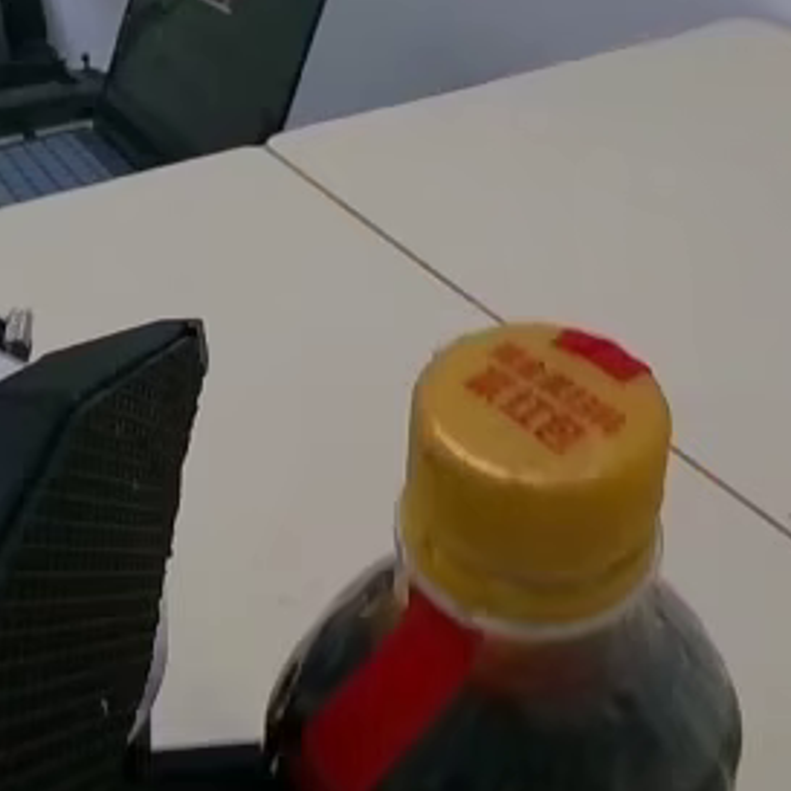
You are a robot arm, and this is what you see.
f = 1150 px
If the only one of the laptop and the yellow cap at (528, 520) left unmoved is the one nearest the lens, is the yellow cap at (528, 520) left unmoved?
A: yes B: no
A: yes
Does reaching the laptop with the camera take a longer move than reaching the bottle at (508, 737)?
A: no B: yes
B: yes
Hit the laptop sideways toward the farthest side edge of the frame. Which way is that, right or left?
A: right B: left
A: right
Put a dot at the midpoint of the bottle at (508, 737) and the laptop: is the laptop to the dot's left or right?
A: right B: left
B: left
